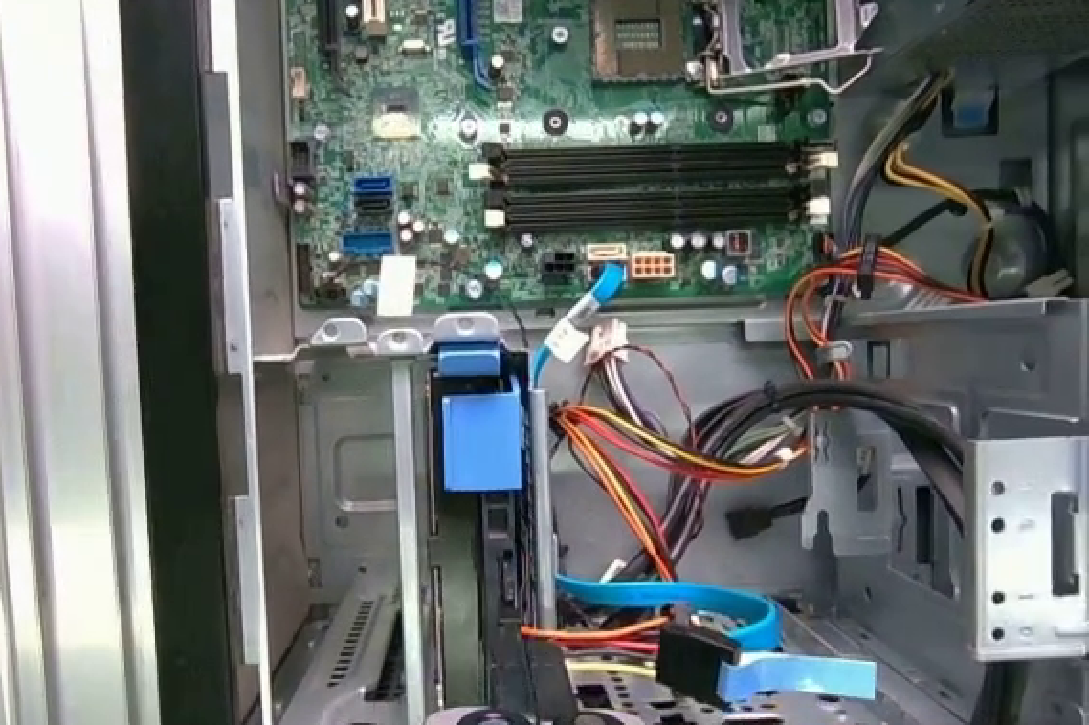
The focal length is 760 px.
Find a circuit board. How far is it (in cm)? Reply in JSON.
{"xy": [406, 104], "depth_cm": 33.8}
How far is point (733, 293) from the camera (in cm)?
34.8
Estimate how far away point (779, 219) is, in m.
0.34
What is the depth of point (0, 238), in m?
0.36
